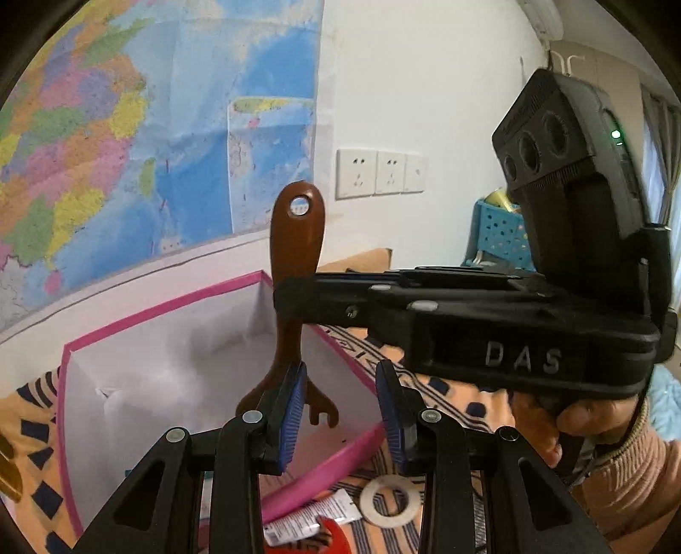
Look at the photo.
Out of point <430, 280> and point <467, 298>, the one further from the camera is point <430, 280>.
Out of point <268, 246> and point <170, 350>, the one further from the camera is point <268, 246>.
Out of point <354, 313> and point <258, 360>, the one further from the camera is point <258, 360>.
